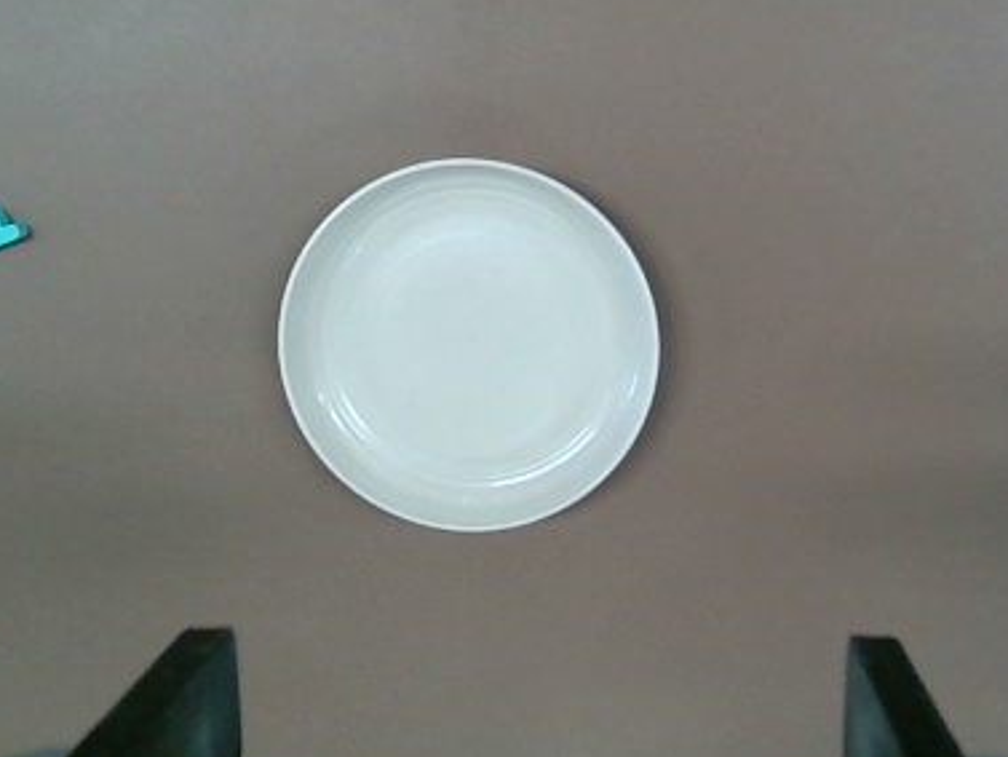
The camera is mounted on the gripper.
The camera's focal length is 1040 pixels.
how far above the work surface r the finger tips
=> 398 millimeters
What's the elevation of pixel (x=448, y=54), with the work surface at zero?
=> 0 millimeters
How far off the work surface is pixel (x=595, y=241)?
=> 17 millimeters
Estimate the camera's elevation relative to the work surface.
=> 550 millimeters
